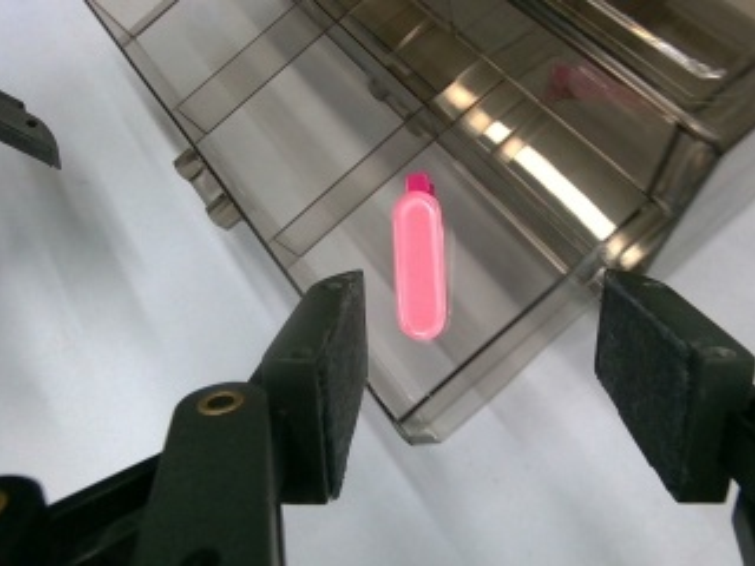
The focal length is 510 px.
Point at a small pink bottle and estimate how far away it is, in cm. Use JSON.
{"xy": [416, 218], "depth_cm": 15.8}
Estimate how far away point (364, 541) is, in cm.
17.1
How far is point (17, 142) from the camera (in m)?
0.19
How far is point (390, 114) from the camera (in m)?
0.23
